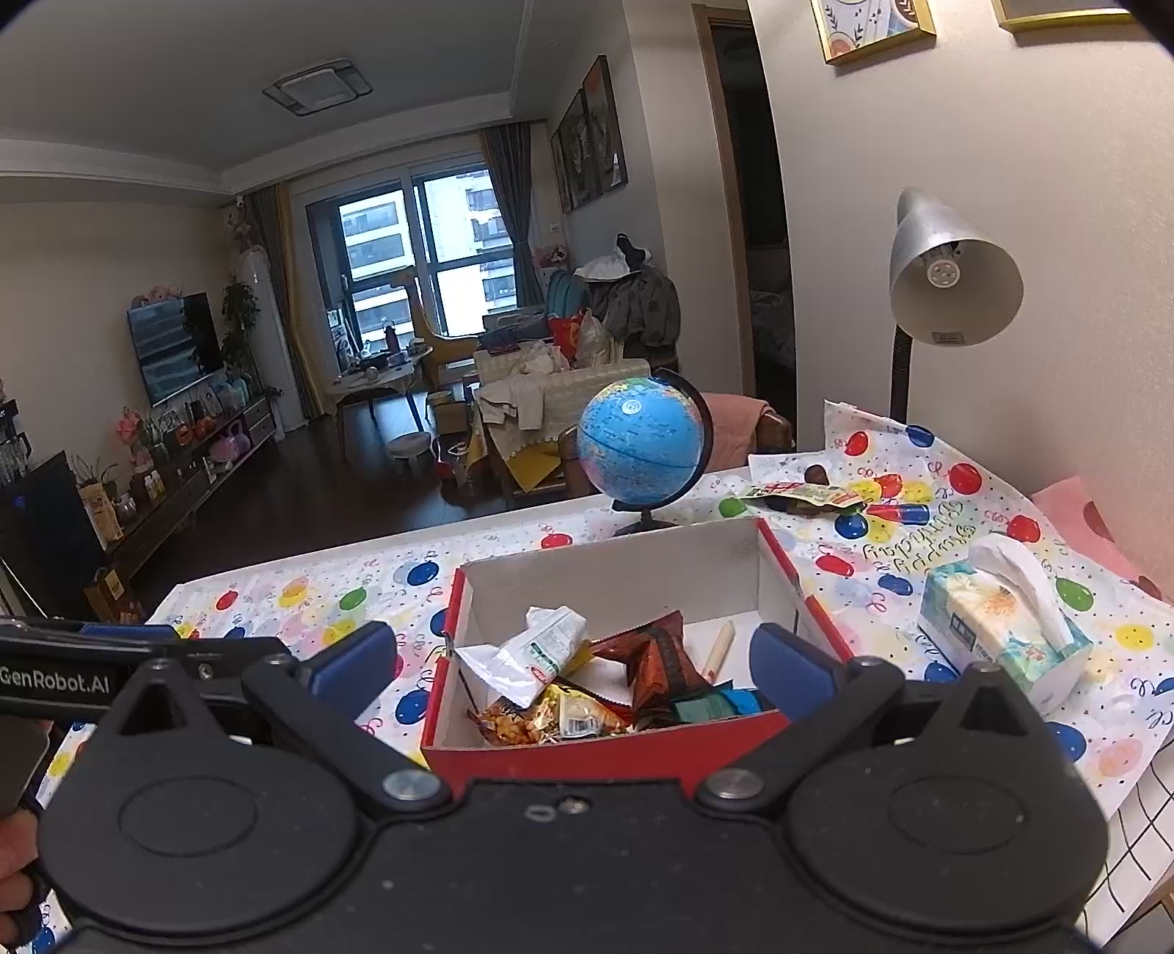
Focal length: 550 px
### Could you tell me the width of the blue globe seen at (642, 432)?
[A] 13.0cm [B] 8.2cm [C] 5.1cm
[A] 13.0cm

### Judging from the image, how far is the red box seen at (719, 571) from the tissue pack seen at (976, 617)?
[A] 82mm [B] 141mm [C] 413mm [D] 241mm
[D] 241mm

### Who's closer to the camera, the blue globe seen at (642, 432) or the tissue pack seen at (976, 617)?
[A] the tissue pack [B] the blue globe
[A] the tissue pack

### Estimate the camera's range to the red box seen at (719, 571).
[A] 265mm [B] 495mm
[B] 495mm

